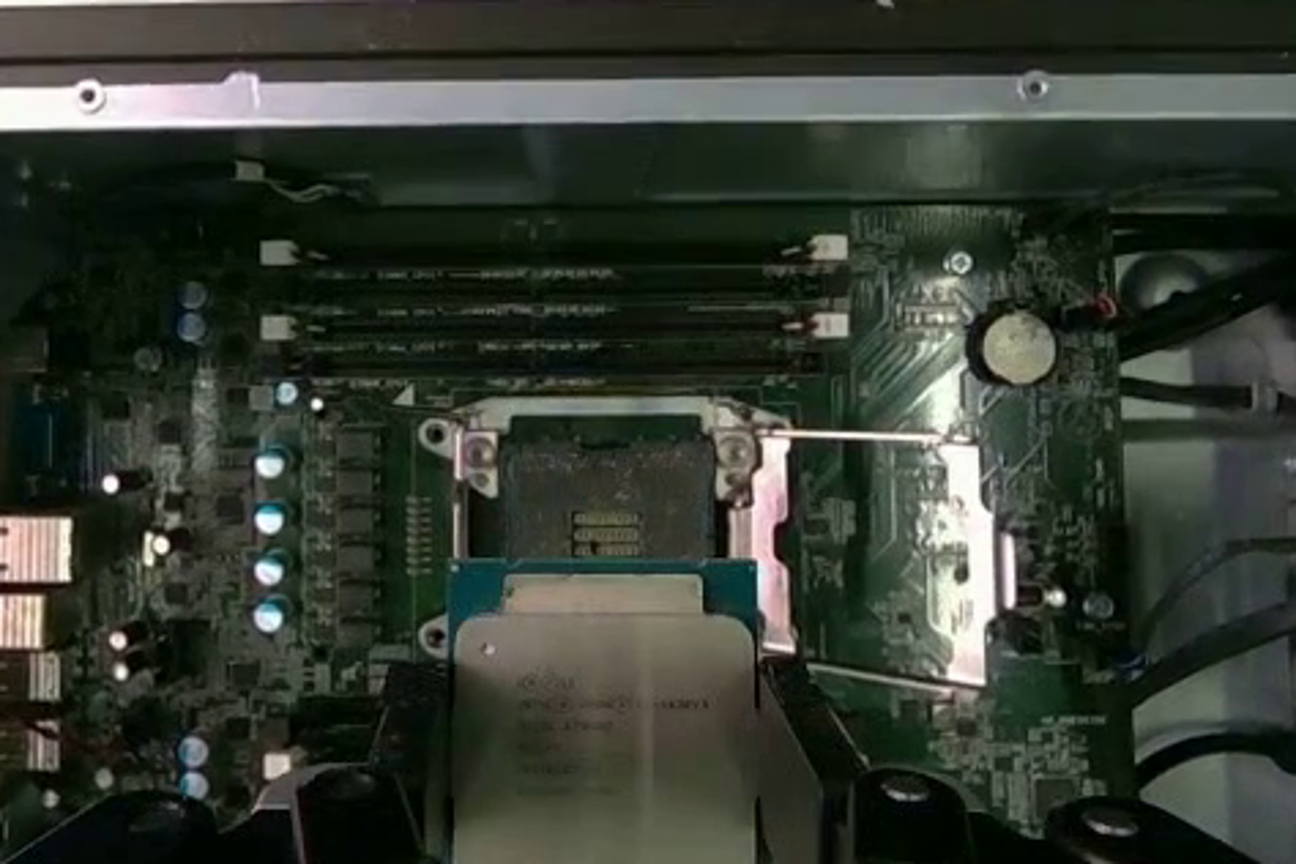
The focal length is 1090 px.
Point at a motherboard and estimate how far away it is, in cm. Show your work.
Location: (291, 414)
Edges: (5, 503), (1123, 518)
Apparent size = √((1123 − 5)² + (518 − 503)²) = 1118 px
Physical size ≈ 30.7 cm
Depth = focal length × physical size ÷ apparent size = 1090 × 30.7 ÷ 1118 = 29.9 cm
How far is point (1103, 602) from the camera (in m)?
0.295
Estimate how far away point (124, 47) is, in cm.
15.9
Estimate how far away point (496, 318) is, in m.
0.304
